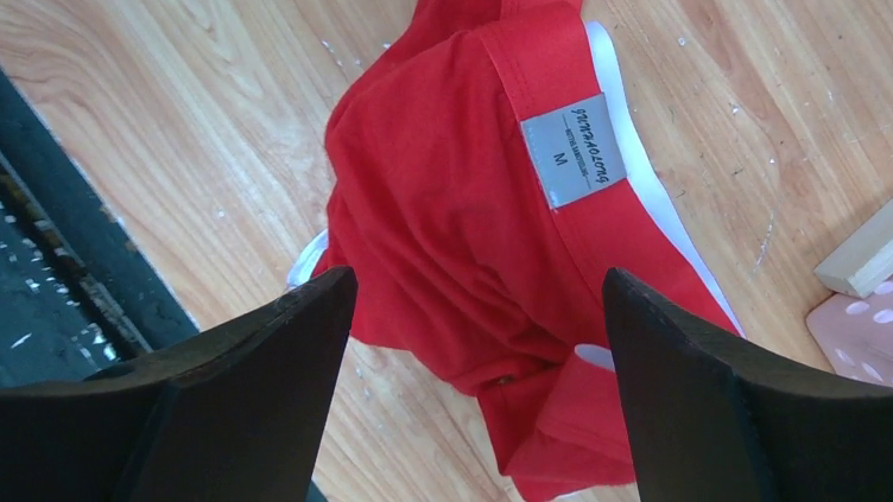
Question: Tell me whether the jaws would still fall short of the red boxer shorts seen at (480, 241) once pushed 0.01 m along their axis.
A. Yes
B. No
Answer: A

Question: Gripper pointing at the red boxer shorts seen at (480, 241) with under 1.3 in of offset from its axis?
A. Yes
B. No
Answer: A

